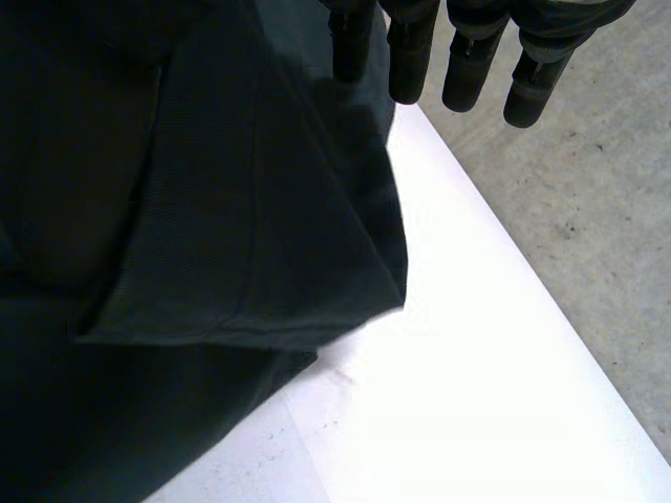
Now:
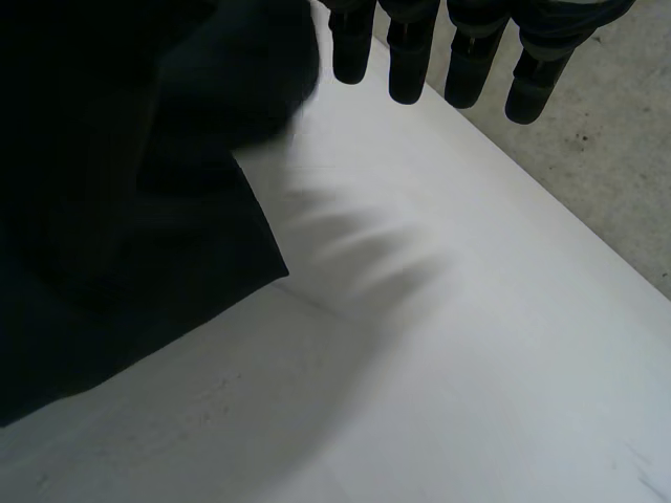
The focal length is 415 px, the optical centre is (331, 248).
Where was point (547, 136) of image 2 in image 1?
[541, 219]
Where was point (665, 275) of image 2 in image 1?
[615, 363]
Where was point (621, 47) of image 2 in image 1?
[618, 160]
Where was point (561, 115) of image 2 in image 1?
[556, 204]
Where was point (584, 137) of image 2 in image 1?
[572, 228]
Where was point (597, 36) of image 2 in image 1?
[600, 144]
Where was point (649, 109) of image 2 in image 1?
[630, 219]
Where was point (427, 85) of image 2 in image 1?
[444, 145]
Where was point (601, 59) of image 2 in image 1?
[599, 165]
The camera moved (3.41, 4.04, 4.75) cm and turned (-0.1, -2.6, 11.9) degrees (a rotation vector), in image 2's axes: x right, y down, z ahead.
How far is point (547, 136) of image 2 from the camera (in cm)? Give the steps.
In image 1: (541, 219)
Lens distortion: small
Without the rotation = (541, 219) rotated by (0.1, 2.6, -11.9) degrees = (554, 172)
Disparity in y = 172 − 136 = 36 px
Pixels from centre = 172 − 248 = -76 px
Depth = (focal length × move down − pixels from centre × move ahead) ÷ disparity = (415 × 4.04 − (-76) × 4.75) ÷ 36 = (1676.6 − (-361)) ÷ 36 = 2037.6 ÷ 36 = 56.6 cm
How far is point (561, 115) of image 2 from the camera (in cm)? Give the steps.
In image 1: (556, 204)
Lens distortion: small
Without the rotation = (556, 204) rotated by (0.1, 2.6, -11.9) degrees = (566, 154)
Disparity in y = 154 − 115 = 39 px
Pixels from centre = 154 − 248 = -94 px
Depth = (focal length × move down − pixels from centre × move ahead) ÷ disparity = (415 × 4.04 − (-94) × 4.75) ÷ 39 = (1676.6 − (-446.5)) ÷ 39 = 2123.1 ÷ 39 = 54.4 cm
